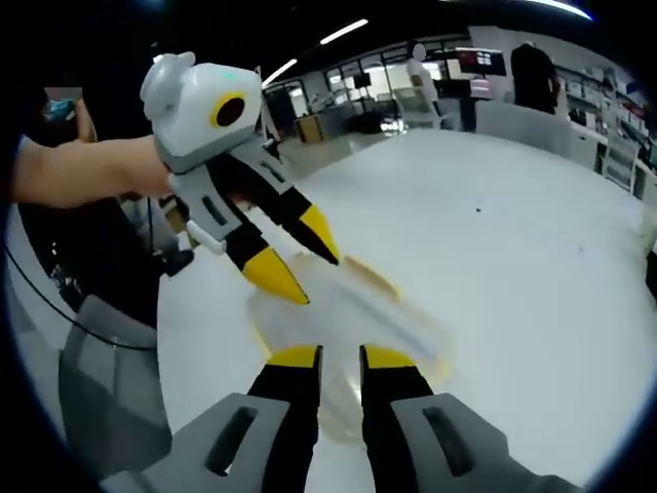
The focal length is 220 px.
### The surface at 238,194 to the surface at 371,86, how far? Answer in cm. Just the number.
552.7

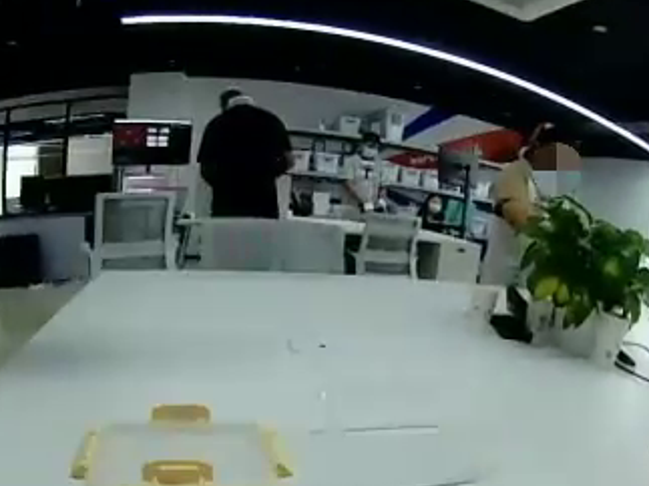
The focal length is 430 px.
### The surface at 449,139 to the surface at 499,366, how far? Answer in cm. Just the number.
622.7

